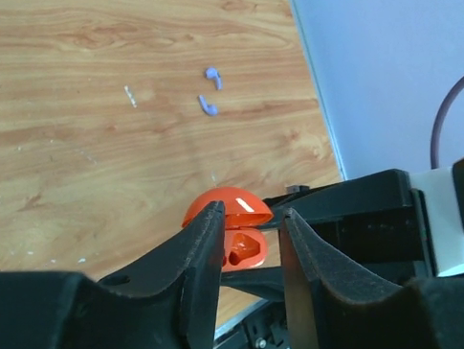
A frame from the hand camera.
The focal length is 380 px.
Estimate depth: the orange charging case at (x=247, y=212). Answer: Maybe 17.8 cm.
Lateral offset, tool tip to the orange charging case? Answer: Just about 0.2 cm left.
